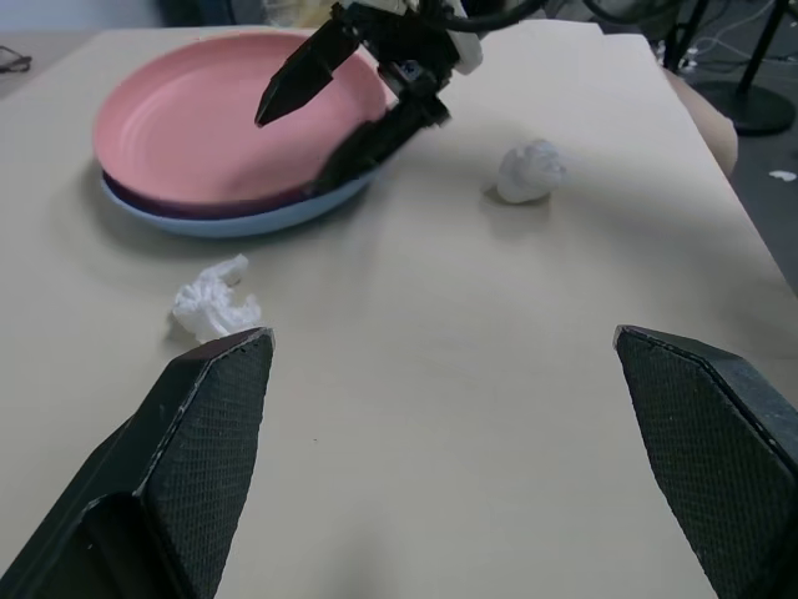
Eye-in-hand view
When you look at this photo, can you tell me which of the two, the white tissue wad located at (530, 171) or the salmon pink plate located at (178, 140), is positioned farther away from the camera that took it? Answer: salmon pink plate
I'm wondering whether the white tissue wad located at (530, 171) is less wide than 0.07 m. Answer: Yes.
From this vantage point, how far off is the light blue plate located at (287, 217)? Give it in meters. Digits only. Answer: 0.273
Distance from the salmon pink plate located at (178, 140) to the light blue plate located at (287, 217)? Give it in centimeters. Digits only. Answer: 13.9
